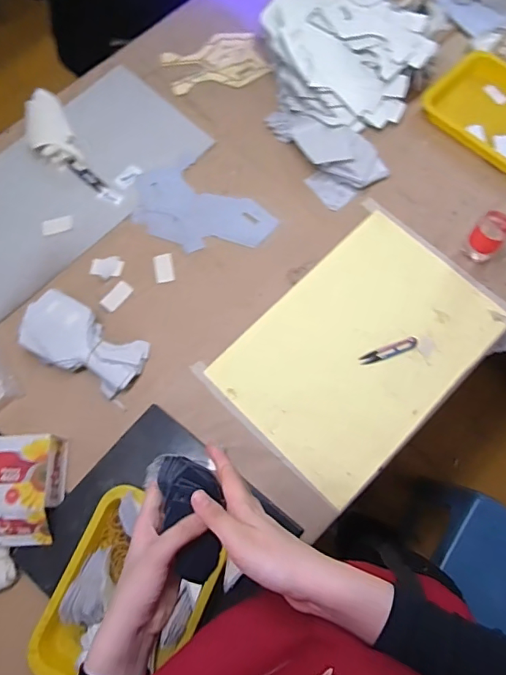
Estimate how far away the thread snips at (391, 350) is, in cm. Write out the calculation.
Edge pixels: (359, 362), (417, 340)
Physical size ≈ 10.8 cm
Size in pixels = √((417 - 359)² + (362 - 340)²) = 62 px
Focal length ≈ 480 px
Distance = focal length × physical size / size in pixels = 480 × 10.8 / 62 = 83.6 cm
